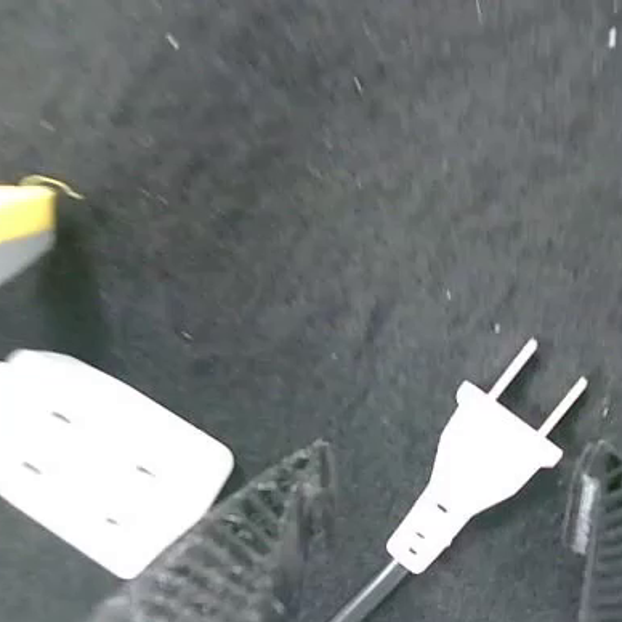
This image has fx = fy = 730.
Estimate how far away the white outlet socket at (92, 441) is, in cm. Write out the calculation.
Actual span ≈ 3.4 cm
Endpoints: (40, 524), (128, 385)
Span in the image = sqrt((128 - 40)^2 + (524 - 385)^2) = 165 px
Distance from the camera = focal length * actual span / span in the image = 730 * 3.4 / 165 = 15.0 cm
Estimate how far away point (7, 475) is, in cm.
15.3
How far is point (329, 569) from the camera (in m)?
0.16
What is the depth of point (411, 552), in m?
0.16
